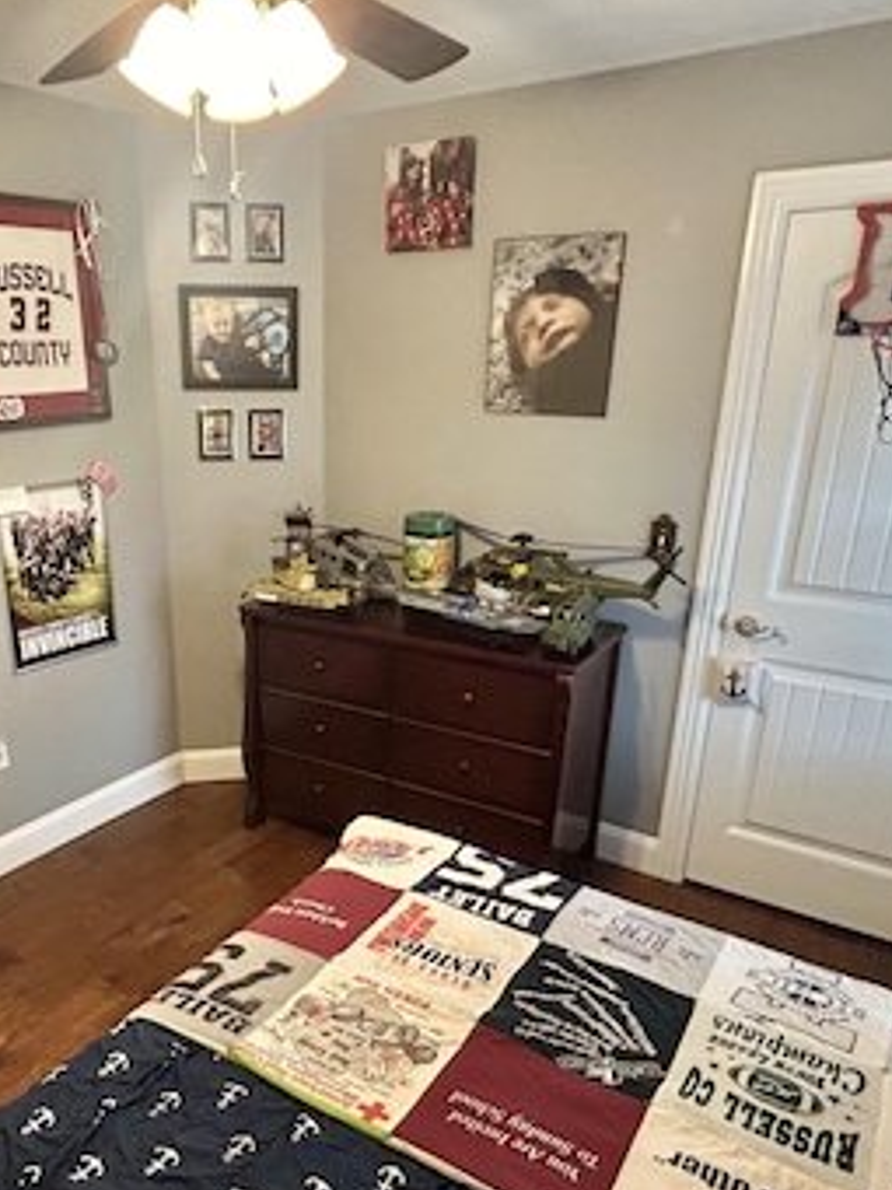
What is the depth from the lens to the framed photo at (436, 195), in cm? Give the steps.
Edge pixels: (432, 140), (431, 253)
Actual span across the line of sight ≈ 34.8 cm
Span in the image = √((432 − 431)² + (253 − 140)²) = 113 px
Focal length ≈ 880 px
Distance = focal length × actual span / span in the image = 880 × 34.8 / 113 = 271.0 cm
